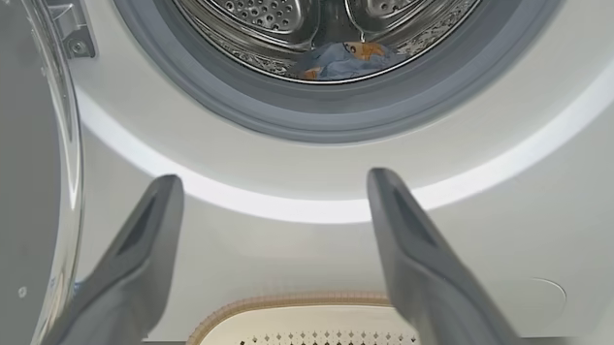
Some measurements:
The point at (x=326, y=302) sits 0.49 m from the camera.
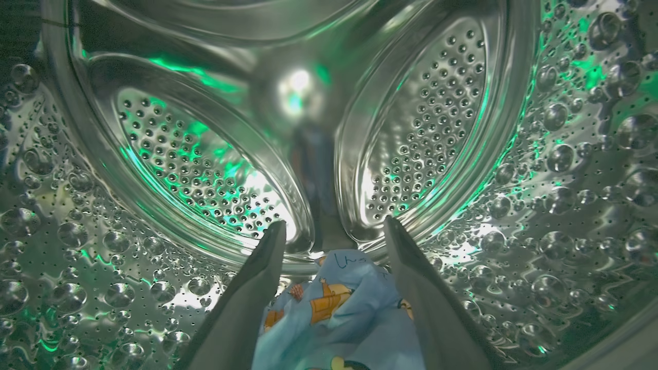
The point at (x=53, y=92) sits 0.24 m from the camera.
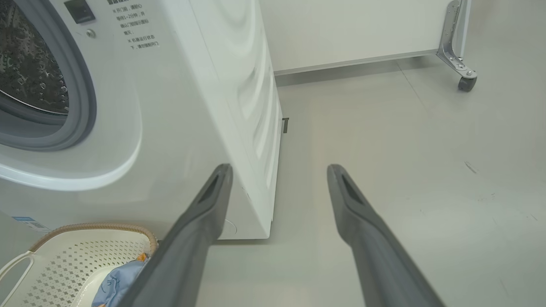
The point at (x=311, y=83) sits 1.10 m from the camera.
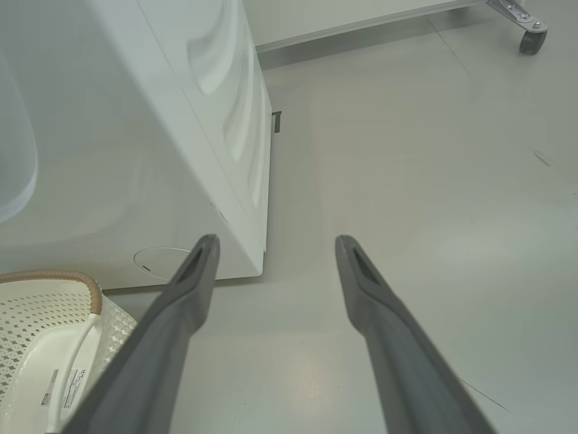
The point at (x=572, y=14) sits 0.81 m from the camera.
